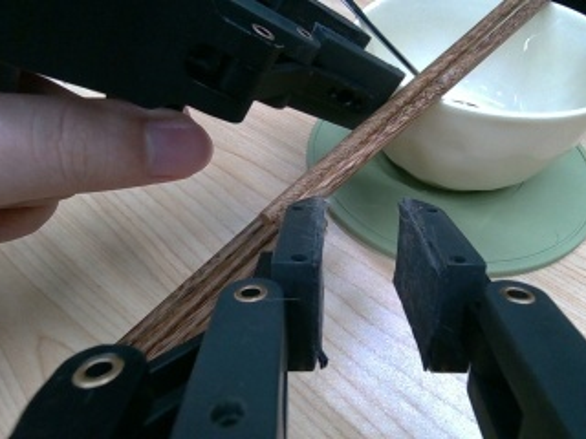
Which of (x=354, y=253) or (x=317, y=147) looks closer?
(x=354, y=253)

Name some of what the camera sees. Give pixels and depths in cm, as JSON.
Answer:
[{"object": "cream bowl", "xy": [535, 101], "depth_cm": 20.8}, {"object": "green coaster", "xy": [535, 220], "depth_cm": 18.7}]

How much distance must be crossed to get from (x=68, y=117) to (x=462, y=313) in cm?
9.7

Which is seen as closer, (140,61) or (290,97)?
(140,61)

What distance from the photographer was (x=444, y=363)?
7.8cm

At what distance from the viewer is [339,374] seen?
0.492ft

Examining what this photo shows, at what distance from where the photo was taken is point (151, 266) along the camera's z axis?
188 mm

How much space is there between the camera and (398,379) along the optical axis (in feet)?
0.48

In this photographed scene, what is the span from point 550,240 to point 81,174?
0.628ft

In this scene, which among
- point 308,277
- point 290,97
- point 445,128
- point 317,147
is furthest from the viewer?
point 317,147

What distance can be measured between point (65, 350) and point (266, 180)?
0.12 m

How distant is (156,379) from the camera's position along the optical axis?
0.06m

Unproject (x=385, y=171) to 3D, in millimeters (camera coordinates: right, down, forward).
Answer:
(50, -26, 212)

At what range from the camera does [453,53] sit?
0.461ft

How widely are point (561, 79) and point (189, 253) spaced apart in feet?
0.68

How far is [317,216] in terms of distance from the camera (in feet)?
0.31

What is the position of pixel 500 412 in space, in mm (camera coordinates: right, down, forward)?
(34, 32, 62)

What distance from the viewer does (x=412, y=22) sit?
21.4 centimetres
